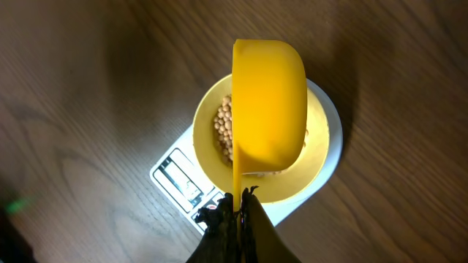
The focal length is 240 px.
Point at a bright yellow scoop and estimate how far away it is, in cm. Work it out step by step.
Pixel: (268, 74)
Opposite edges: (232, 125), (305, 125)
Size in pixels = 305 - 232 = 73 px
True size ≈ 3.2 cm
Depth = focal length × true size / size in pixels = 240 × 3.2 / 73 = 10.5 cm
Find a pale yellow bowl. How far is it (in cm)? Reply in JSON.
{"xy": [283, 185], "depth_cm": 22.4}
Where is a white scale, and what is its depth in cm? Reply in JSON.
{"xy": [178, 176], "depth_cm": 29.2}
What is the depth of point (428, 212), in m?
0.261
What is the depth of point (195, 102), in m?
0.299
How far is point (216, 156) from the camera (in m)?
0.237
